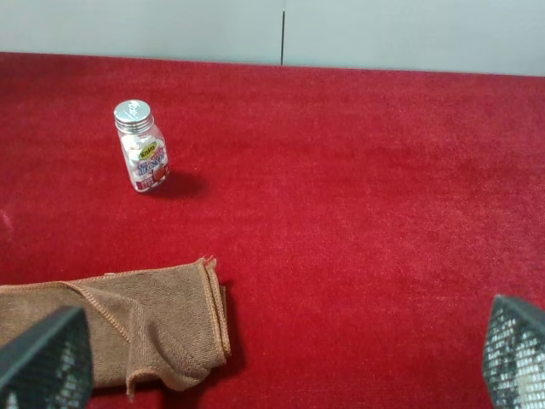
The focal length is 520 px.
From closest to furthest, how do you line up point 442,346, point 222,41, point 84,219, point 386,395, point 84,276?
point 386,395
point 442,346
point 84,276
point 84,219
point 222,41

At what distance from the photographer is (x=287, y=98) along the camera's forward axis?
24.18 inches

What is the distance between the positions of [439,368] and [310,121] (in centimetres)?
30.2

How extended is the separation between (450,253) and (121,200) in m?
0.313

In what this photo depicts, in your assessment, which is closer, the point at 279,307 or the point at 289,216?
the point at 279,307

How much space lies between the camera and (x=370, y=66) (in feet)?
2.224

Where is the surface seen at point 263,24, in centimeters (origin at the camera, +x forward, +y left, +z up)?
(64.2, 1.3, 22.2)

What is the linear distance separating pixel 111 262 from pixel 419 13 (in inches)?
17.89

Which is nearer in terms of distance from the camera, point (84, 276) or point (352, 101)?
point (84, 276)

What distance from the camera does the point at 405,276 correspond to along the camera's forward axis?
0.456 metres

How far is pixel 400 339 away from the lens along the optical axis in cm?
41.6

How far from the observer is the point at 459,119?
601 millimetres

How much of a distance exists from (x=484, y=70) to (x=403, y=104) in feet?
0.492

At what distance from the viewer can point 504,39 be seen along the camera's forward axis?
25.64 inches

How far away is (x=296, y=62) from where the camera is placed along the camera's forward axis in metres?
0.674

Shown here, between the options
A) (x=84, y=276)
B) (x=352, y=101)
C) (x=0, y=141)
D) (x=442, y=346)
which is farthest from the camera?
(x=352, y=101)

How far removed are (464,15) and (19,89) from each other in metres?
0.531

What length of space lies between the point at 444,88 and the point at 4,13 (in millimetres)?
541

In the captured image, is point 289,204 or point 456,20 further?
point 456,20

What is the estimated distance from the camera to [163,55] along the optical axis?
0.674 m

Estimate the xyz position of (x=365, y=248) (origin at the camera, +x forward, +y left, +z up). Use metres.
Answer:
(0.475, -0.084, -0.040)

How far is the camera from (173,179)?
522 millimetres

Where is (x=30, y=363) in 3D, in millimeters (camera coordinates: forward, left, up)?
(87, 41, -26)
